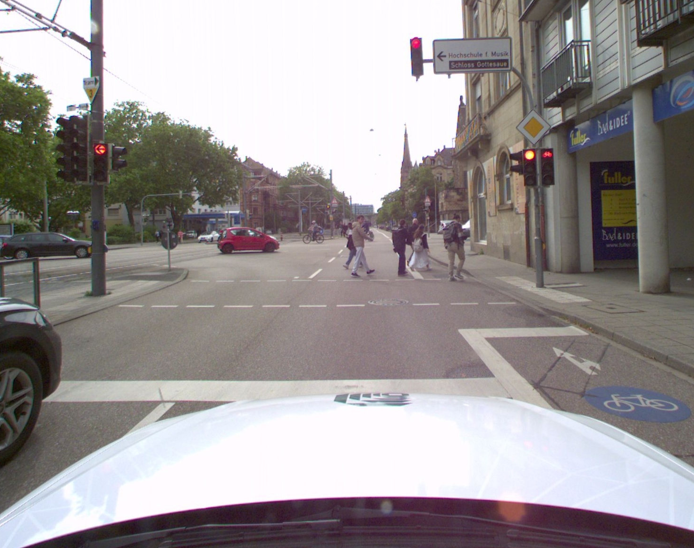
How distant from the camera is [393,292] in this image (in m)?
10.1

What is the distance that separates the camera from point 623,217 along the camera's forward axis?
1206 centimetres

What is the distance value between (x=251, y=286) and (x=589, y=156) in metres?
9.56

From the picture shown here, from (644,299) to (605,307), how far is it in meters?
1.09

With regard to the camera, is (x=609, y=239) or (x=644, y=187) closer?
(x=644, y=187)

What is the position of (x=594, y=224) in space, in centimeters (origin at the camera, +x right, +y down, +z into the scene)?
(674, -134, 1215)

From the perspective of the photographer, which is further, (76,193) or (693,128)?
(76,193)

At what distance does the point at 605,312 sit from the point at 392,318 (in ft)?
10.5

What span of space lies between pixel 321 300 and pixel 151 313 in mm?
2987

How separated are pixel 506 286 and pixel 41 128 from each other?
3974cm

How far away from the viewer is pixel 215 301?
932 cm

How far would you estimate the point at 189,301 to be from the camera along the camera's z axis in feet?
30.5

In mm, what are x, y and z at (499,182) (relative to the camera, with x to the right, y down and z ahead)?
(5629, -3337, 16437)

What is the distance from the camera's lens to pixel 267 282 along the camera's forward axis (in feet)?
40.0

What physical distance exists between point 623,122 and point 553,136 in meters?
3.10

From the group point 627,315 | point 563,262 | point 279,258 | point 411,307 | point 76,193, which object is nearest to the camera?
point 627,315

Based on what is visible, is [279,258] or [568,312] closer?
[568,312]

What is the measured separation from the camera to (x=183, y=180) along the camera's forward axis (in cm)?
6788

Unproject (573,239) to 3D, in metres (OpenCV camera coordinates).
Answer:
(6.07, -0.93, 11.98)

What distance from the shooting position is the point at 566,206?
39.3ft

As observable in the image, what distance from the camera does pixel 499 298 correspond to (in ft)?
29.0

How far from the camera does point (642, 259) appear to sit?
28.0 feet

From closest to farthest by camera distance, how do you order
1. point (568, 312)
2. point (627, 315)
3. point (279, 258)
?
point (627, 315), point (568, 312), point (279, 258)
